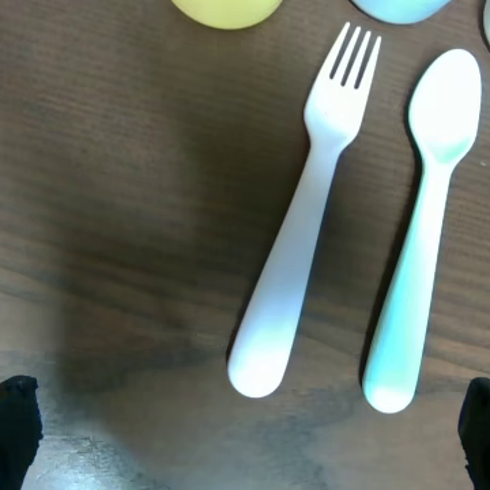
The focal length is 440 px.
> Could you tell me the side and height adjustment to line the gripper up with the fork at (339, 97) in millimeters?
42 right, then 46 up
> How far should the end effector advance along its axis to be level with the fork in millimeters? Leave out the unit.
131
